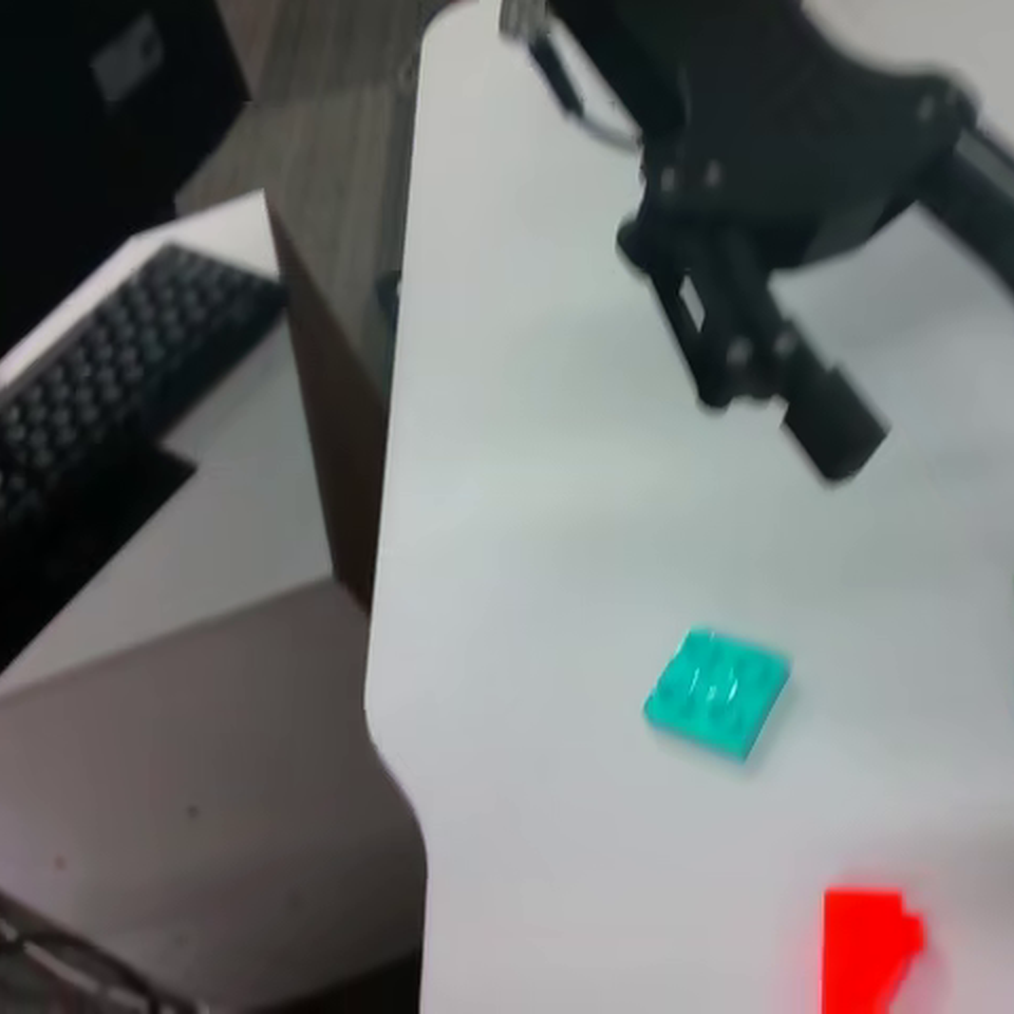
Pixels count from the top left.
[INFO] farther item, the teal block @ column 715, row 696 vs the red block @ column 875, row 939: The teal block
[INFO] the teal block @ column 715, row 696 grip opening: 3.1 centimetres
